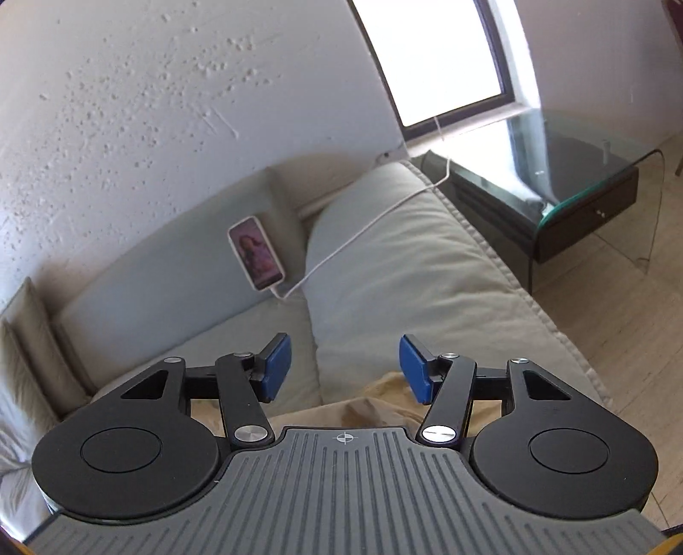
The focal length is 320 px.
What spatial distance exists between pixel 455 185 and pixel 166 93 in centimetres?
77.3

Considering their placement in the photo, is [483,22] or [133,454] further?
[483,22]

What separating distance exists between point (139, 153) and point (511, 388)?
892 mm

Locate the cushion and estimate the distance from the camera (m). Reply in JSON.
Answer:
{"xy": [406, 299], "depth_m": 0.421}

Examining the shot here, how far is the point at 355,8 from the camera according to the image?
618mm

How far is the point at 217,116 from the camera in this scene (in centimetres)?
66.4

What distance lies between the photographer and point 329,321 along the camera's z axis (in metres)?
0.501

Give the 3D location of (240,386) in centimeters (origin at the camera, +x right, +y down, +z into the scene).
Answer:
(-2.9, 3.0, 7.7)

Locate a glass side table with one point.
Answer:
(555, 171)

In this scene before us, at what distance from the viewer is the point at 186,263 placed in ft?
2.310

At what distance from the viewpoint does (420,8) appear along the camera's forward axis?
0.705 metres

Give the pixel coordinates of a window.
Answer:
(436,56)

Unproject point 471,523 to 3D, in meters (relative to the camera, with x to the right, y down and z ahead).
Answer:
(0.019, 0.038, 0.035)

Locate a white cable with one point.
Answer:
(363,230)

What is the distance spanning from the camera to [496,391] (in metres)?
0.085

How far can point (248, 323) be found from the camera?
67.5 cm

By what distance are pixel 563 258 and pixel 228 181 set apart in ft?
3.450

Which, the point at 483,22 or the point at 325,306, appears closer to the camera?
the point at 325,306

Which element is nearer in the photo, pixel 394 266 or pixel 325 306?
pixel 394 266

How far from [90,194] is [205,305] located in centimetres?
48.8

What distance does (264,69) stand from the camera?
24.84 inches
